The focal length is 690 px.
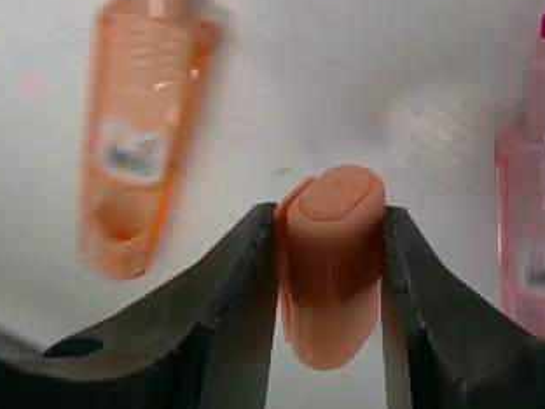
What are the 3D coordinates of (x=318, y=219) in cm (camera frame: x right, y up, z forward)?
(0.9, -0.3, 12.7)

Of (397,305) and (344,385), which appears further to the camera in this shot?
(344,385)

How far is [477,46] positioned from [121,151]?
9.2cm

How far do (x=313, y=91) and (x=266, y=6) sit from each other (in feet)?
0.08

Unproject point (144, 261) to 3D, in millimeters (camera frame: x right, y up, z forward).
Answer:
(-36, -16, 203)

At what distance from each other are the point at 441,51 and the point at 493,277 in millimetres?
71

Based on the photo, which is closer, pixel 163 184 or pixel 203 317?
pixel 203 317

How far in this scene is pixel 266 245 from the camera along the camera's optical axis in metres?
0.12

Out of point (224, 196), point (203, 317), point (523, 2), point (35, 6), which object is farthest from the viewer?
point (224, 196)

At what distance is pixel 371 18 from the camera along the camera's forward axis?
6.25 inches

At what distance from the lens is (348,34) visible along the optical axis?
162 mm

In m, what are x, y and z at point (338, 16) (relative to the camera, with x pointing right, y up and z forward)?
(0.016, 0.045, 0.160)

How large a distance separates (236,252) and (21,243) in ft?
0.42

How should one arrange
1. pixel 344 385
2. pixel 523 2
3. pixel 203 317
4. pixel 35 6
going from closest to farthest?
pixel 203 317, pixel 523 2, pixel 35 6, pixel 344 385

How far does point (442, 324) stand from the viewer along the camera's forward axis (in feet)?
0.27

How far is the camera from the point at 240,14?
165 millimetres

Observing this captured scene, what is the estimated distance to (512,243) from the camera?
17.3 cm

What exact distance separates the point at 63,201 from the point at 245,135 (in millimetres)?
61

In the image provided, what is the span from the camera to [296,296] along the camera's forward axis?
5.51 inches

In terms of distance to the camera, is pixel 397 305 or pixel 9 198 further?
pixel 9 198

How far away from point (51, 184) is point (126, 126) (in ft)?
0.14

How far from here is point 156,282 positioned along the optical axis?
0.22 m

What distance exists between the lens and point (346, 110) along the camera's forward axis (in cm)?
17.4
